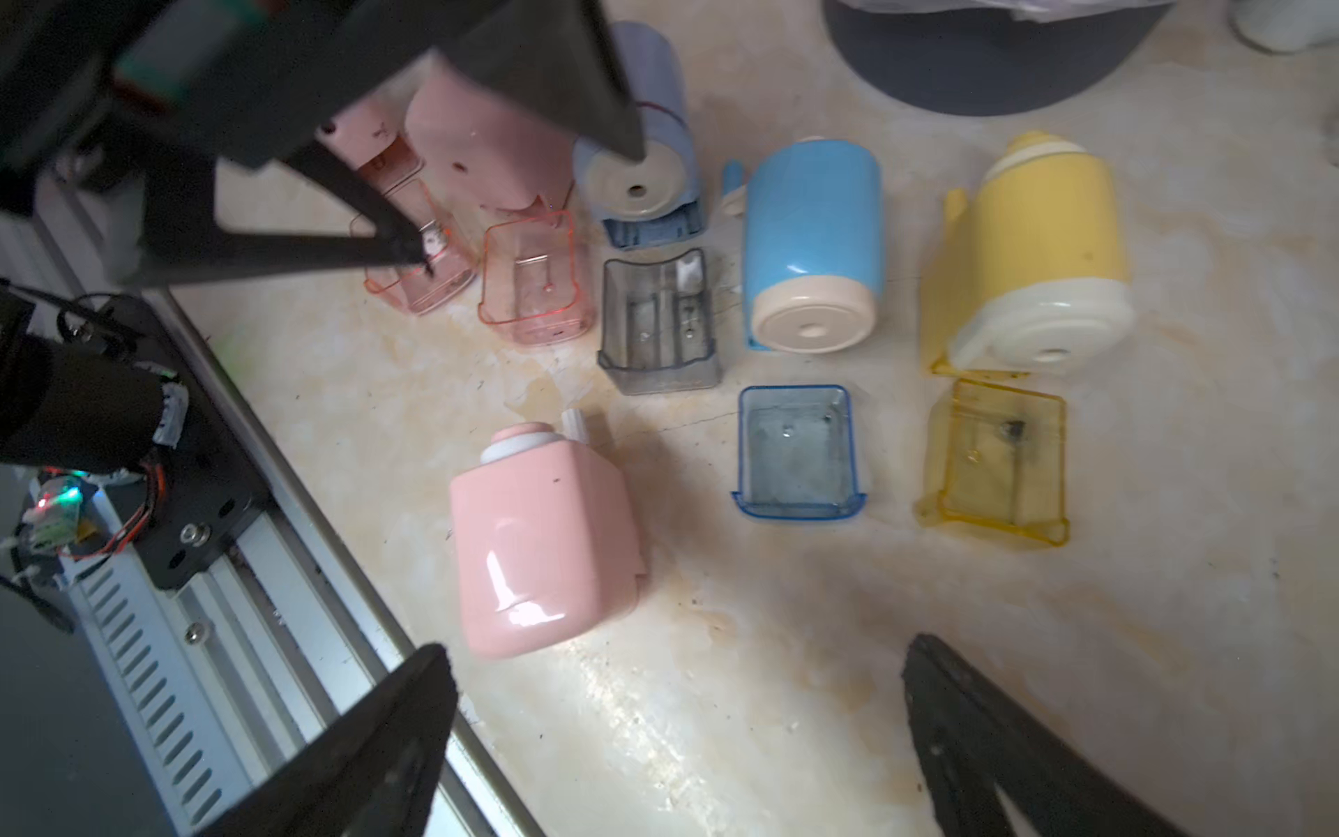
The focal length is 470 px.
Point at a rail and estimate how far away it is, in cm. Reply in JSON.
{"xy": [239, 580], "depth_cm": 26.5}
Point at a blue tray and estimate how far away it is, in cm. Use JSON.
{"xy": [798, 453], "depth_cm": 23.9}
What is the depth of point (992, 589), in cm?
21.2
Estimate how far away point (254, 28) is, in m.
0.07
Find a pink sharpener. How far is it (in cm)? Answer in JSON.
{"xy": [542, 536], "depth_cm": 16.8}
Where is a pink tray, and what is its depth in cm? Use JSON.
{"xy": [533, 279], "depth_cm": 29.0}
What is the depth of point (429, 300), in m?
0.29
